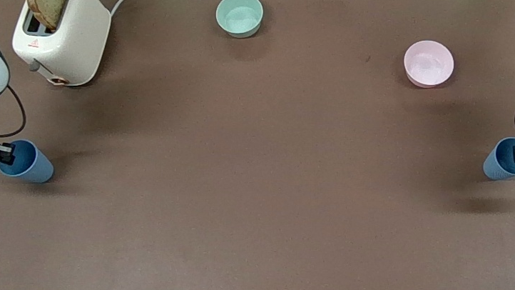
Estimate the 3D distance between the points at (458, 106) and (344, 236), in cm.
42.0
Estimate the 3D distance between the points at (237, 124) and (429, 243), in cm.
52.3
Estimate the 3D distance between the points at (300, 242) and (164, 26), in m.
0.666
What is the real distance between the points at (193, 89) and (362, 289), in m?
0.623
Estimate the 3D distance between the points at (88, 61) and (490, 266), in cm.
106.4
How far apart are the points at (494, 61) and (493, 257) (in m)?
0.484
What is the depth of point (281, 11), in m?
1.249
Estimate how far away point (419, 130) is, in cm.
112.5
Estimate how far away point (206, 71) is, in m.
1.199
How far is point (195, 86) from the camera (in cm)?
118.5
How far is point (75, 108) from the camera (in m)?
1.173
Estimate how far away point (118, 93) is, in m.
1.184
